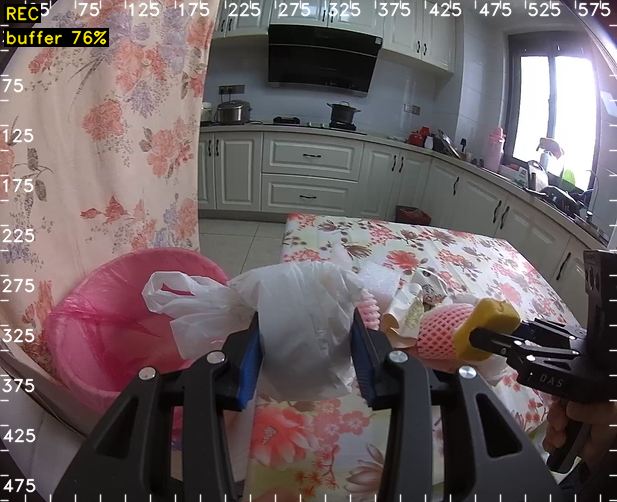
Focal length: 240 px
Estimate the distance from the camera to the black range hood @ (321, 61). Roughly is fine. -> 1502 millimeters.
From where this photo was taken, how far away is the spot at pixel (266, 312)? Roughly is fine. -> 107 millimeters.
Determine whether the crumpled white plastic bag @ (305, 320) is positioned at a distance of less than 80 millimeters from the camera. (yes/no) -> No.
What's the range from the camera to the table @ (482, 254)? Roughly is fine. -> 545 millimeters.
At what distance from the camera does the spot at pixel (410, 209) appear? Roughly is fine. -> 1787 millimeters.
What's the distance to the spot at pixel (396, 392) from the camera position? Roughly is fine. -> 64 millimeters.
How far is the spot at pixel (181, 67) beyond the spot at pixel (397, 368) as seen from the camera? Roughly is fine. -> 306 millimeters.
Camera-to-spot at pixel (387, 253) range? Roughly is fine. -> 494 millimeters.
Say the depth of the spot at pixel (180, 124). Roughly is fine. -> 470 millimeters.
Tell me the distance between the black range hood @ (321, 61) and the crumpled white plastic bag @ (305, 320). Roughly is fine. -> 2152 millimeters.
